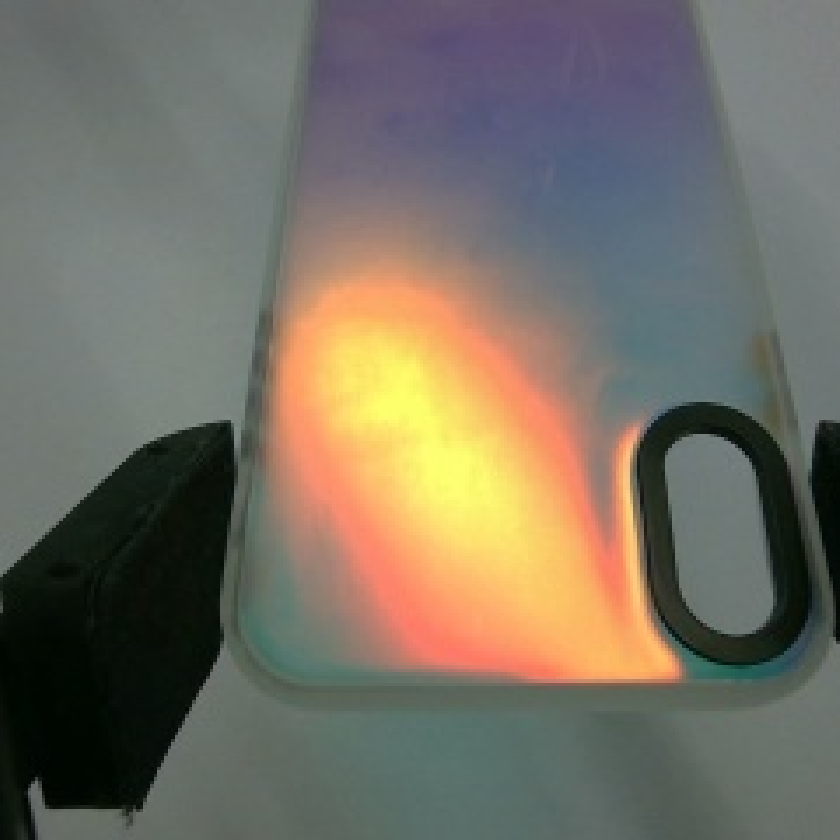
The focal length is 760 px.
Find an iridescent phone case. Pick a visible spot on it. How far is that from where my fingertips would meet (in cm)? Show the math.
Where the fingertips would meet: pixel (516, 476), depth ≈ 11.2 cm
Iridescent phone case: pixel (516, 320), depth ≈ 9.3 cm
Ahead = object depth - fingertip depth = 9.3 - 11.2 = -1.9 cm
Right of the fingertips ≈ -0.1 cm
Down from the fingertips ≈ -2.1 cm
Straight-line distance = sqrt(ahead^2 + right^2 + down^2) = sqrt((-1.9)^2 + (-0.1)^2 + (-2.1)^2) = 2.8 cm
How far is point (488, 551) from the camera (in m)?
0.08
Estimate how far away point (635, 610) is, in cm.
7.7
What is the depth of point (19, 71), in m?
0.23
